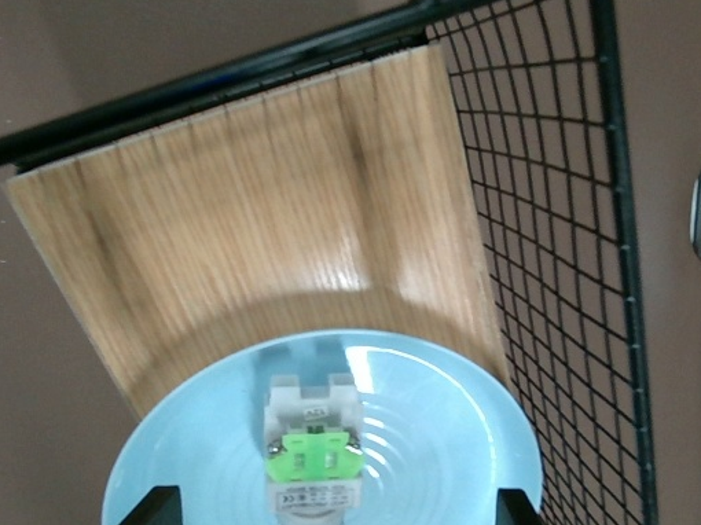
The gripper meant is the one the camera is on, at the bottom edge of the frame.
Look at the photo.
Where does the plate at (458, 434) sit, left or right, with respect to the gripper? Right
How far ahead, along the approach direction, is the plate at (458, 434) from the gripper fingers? 6.8 centimetres
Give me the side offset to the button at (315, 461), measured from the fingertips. 1.0 centimetres left
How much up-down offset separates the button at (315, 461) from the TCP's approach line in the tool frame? 0.9 centimetres up
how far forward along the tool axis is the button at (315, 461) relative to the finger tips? 2.4 centimetres
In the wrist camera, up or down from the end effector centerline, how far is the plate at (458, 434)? 0.5 centimetres up
